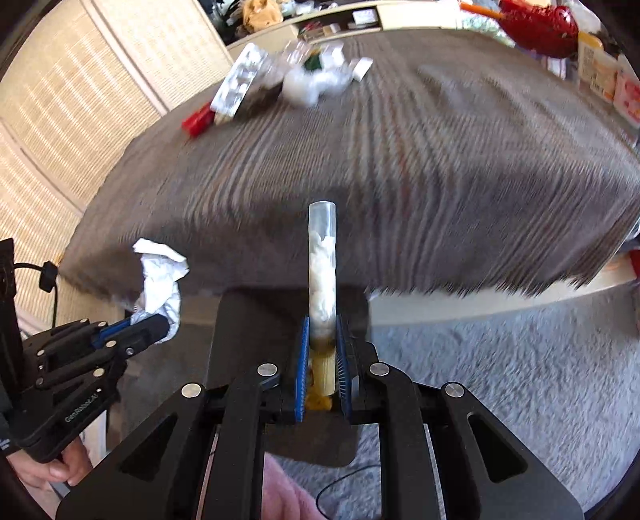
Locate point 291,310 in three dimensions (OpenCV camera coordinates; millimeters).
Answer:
(-32, 52, 269)

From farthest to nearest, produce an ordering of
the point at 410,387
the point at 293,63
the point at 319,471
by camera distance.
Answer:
the point at 319,471 > the point at 293,63 > the point at 410,387

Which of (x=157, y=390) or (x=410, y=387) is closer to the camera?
(x=410, y=387)

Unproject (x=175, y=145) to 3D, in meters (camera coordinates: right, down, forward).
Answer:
(-0.200, -0.163, 0.270)

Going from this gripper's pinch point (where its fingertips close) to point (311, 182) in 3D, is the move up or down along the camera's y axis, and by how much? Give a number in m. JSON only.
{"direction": "up", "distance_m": 0.081}

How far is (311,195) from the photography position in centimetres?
13.1

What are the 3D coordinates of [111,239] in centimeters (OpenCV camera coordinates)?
(-24.1, -2.8, 20.9)

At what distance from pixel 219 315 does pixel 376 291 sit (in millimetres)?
197

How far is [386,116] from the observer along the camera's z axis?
142 millimetres

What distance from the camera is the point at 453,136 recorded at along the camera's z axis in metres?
0.115

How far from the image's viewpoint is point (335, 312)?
0.120m

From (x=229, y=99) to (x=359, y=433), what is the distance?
0.346 m

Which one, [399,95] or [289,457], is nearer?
[399,95]

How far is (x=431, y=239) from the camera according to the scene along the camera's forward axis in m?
0.154

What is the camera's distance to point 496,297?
334mm

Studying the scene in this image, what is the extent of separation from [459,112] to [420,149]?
5.7cm

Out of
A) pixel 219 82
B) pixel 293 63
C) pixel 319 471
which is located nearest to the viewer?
pixel 293 63

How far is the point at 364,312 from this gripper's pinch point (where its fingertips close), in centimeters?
12.0

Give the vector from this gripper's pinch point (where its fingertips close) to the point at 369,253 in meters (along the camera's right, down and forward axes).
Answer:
(0.035, -0.044, 0.049)

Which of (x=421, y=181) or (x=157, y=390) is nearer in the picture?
(x=421, y=181)

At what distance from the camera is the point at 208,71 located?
0.742 m

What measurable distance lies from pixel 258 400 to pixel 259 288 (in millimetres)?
227

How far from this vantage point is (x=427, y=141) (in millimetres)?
118

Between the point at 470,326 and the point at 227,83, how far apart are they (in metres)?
0.529

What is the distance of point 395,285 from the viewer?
0.237 metres

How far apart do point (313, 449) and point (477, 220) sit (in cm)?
24.3

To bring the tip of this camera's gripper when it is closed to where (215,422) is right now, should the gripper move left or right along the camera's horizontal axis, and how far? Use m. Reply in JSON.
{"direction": "left", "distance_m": 0.034}
